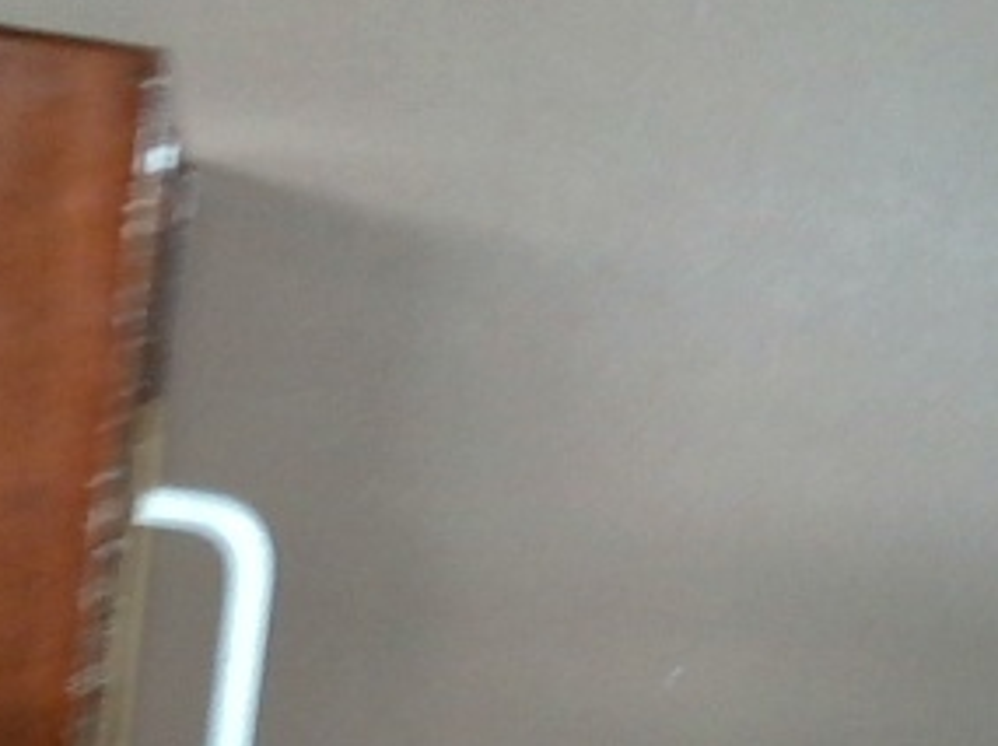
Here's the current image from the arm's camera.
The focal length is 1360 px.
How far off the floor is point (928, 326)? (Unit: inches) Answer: 0
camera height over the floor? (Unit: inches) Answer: 19
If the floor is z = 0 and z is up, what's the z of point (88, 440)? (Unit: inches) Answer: 8
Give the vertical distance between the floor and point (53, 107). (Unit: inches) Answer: 8
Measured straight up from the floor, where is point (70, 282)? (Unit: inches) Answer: 8
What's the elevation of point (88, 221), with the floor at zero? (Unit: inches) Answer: 8
